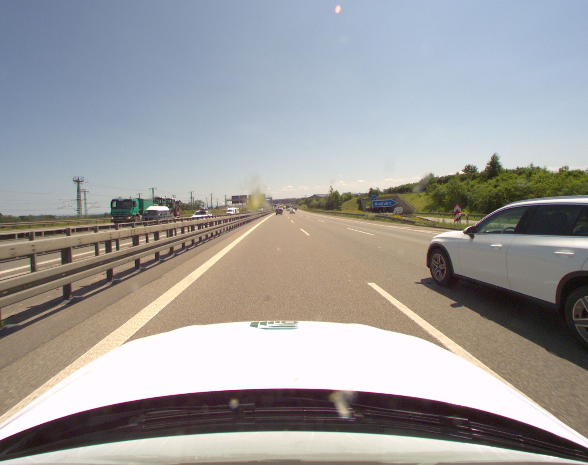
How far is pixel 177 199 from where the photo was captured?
48.1 m

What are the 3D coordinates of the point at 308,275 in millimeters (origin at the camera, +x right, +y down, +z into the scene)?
(297, 946, 6859)

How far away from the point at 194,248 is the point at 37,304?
7.32 metres

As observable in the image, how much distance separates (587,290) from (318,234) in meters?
14.6

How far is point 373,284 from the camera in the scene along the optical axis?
6.16 m

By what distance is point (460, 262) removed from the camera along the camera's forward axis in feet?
18.0

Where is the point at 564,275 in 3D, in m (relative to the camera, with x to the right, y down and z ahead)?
(2.99, 0.46, 3.63)

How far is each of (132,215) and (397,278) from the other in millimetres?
33878

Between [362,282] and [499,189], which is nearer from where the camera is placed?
[362,282]

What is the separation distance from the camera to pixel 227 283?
6.13m

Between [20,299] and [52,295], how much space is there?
206 cm

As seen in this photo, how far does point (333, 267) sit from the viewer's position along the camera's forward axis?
803cm

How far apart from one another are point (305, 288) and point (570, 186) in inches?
1527

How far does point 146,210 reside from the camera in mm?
35886

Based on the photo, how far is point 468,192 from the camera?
5770cm

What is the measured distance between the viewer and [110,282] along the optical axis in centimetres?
610

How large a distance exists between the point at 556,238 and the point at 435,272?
10.9ft

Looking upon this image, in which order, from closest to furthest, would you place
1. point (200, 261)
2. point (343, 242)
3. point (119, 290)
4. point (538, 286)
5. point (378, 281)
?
1. point (538, 286)
2. point (119, 290)
3. point (378, 281)
4. point (200, 261)
5. point (343, 242)

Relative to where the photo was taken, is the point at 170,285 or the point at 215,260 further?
the point at 215,260

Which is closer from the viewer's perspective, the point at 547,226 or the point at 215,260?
the point at 547,226

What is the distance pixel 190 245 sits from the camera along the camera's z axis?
1275cm

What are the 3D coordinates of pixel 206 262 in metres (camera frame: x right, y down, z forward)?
(-2.57, 0.85, 8.57)

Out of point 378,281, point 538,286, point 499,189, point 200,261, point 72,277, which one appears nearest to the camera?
point 538,286
